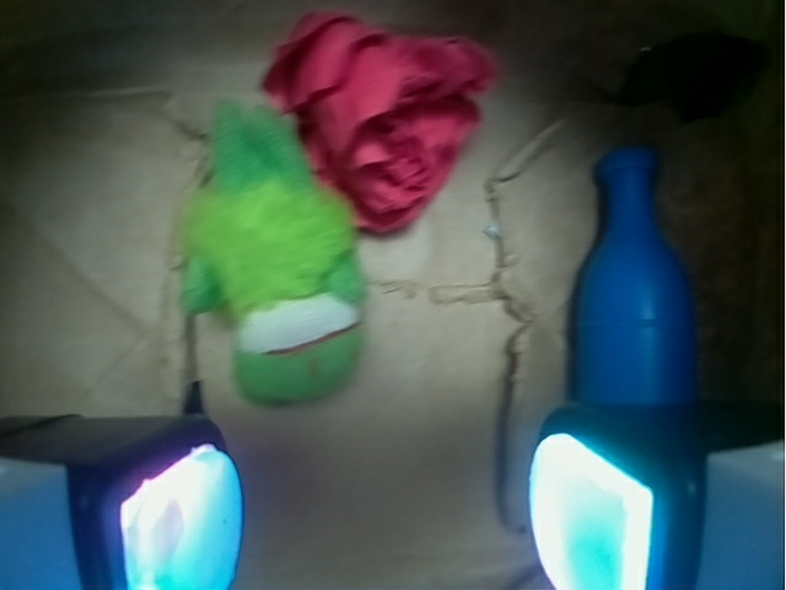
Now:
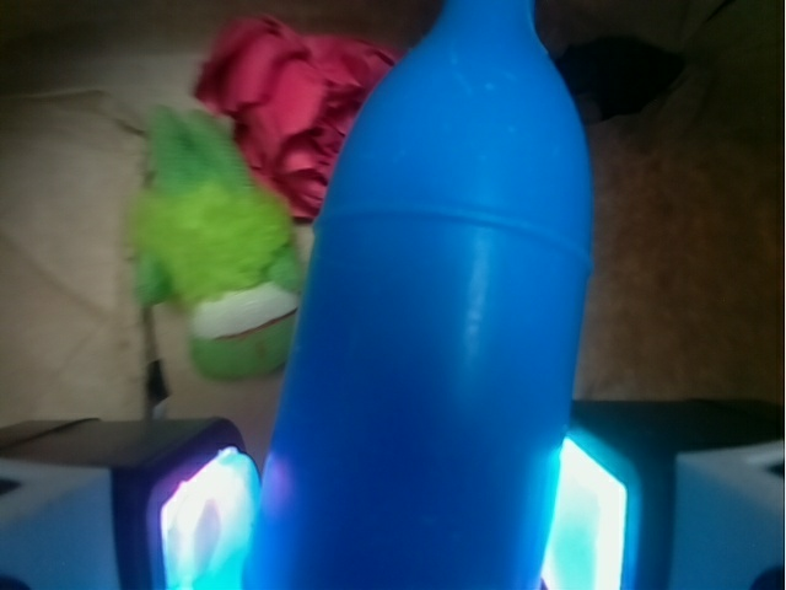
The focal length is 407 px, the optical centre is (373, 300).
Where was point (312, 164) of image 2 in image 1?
[384, 157]
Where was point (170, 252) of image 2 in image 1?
[223, 253]
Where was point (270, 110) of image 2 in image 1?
[345, 95]
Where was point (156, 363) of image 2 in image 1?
[195, 384]
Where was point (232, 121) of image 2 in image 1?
[299, 121]
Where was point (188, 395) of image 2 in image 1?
[228, 423]
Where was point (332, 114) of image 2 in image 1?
[404, 111]
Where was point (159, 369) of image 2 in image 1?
[197, 391]
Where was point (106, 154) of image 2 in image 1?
[162, 159]
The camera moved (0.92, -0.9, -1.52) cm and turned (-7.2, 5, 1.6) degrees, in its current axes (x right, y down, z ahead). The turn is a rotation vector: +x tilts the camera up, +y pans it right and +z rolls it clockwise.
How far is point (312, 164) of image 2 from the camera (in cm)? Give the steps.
In image 1: (384, 157)
Lens distortion: small
Corrected for the turn = (384, 157) rotated by (7.2, -5, -1.6) degrees = (343, 96)
Disparity in y = 96 − 164 = -68 px
Pixels from centre = 96 − 300 = -204 px
Depth = (focal length × move down − pixels from centre × move ahead) ÷ disparity = (407 × (-0.9) − (-204) × (-1.52)) ÷ (-68) = (-366.3 − 310.08) ÷ (-68) = -676.38 ÷ (-68) = 9.9 cm
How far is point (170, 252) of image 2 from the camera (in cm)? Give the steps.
In image 1: (223, 253)
Lens distortion: small
Corrected for the turn = (223, 253) rotated by (7.2, -5, -1.6) degrees = (175, 202)
Disparity in y = 202 − 252 = -50 px
Pixels from centre = 202 − 300 = -98 px
Depth = (focal length × move down − pixels from centre × move ahead) ÷ disparity = (407 × (-0.9) − (-98) × (-1.52)) ÷ (-50) = (-366.3 − 148.96) ÷ (-50) = -515.26 ÷ (-50) = 10.3 cm
